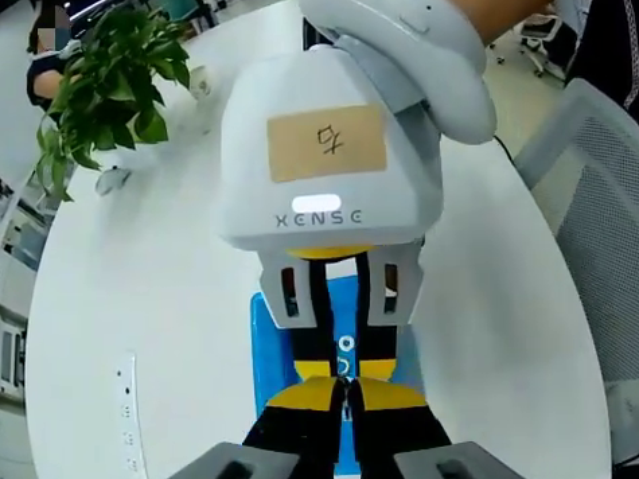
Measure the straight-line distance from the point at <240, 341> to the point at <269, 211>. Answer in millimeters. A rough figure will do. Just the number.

273

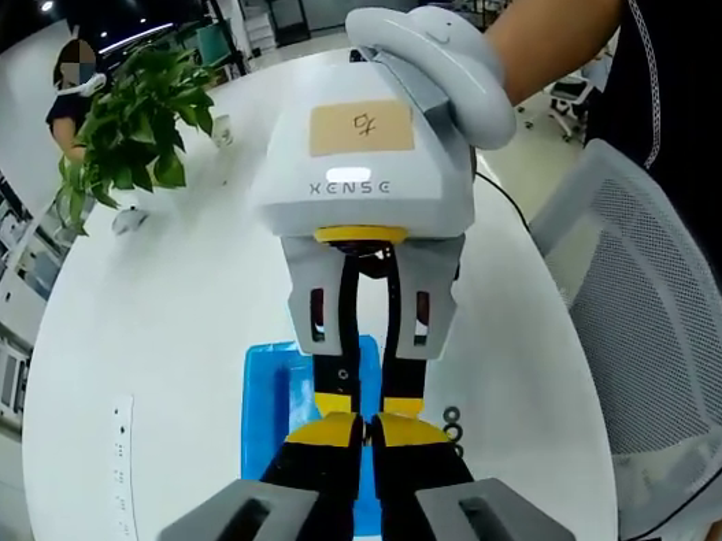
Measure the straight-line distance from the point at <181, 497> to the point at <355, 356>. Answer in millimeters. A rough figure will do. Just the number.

297

